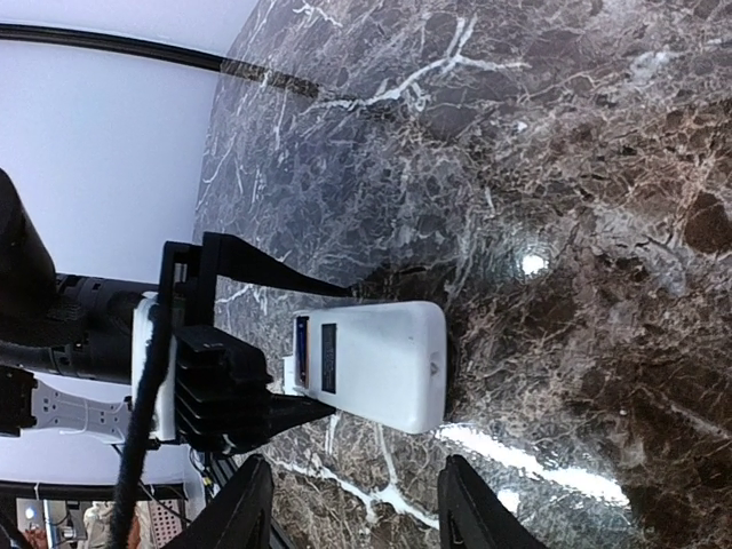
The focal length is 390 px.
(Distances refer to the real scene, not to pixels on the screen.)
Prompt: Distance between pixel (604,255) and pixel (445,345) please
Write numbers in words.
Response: Seven centimetres.

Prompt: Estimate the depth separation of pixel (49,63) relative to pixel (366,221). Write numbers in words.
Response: Thirty-nine centimetres.

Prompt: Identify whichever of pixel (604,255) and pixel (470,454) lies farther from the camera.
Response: Pixel (470,454).

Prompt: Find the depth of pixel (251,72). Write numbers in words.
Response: Fifty centimetres.

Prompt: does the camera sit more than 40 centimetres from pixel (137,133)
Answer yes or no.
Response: Yes.

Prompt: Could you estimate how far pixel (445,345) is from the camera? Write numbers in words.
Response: Fifteen centimetres.

